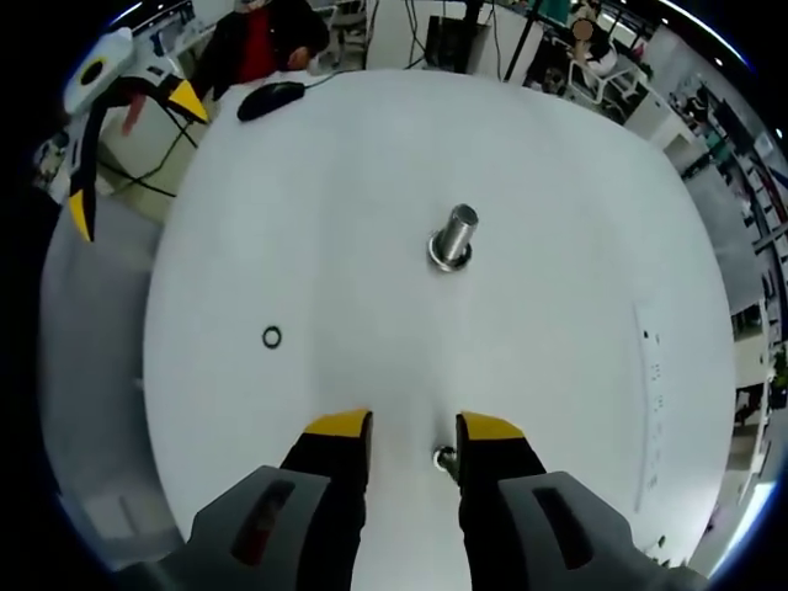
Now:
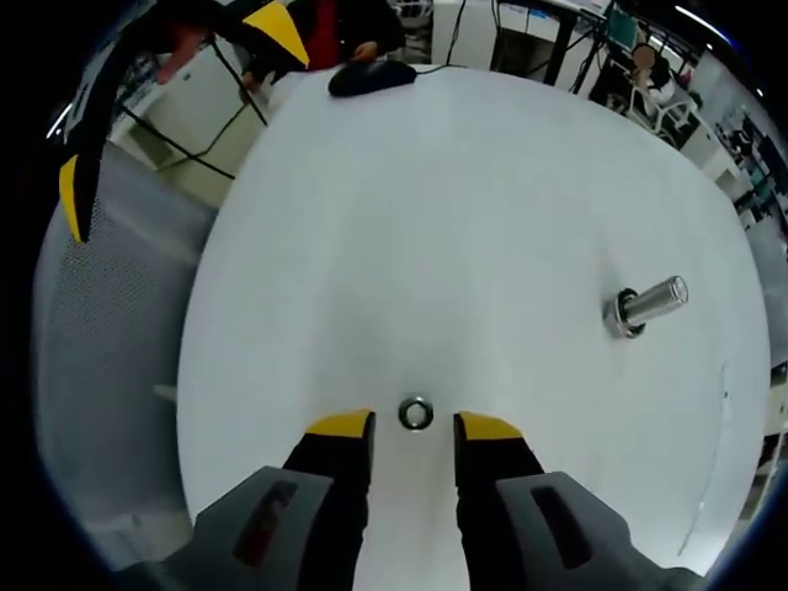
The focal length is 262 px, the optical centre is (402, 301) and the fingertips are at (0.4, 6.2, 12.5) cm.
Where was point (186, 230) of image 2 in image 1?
[141, 243]
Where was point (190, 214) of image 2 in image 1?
[144, 230]
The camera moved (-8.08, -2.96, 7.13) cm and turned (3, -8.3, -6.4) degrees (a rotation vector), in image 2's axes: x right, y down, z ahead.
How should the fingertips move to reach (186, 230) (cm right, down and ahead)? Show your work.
Match in image 1: (141, 243)
Lens distortion: too large to triangulate
Depth ≈ 16.8 cm
Right of the camera ≈ -19.2 cm
Down from the camera ≈ -6.3 cm
From the fingertips = (right, down, depth) - fingertips = (-19.2, -6.3, 16.8) - (0.4, 6.2, 12.5) = (-19.6, -12.5, 4.3) cm
Would the fingertips close on that exact spot? no
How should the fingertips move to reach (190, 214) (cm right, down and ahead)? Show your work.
Match in image 1: (144, 230)
Lens distortion: too large to triangulate
Depth ≈ 17.0 cm
Right of the camera ≈ -19.3 cm
Down from the camera ≈ -7.9 cm
From the fingertips = (right, down, depth) - fingertips = (-19.3, -7.9, 17.0) - (0.4, 6.2, 12.5) = (-19.7, -14.1, 4.5) cm
Would the fingertips close on that exact spot? no
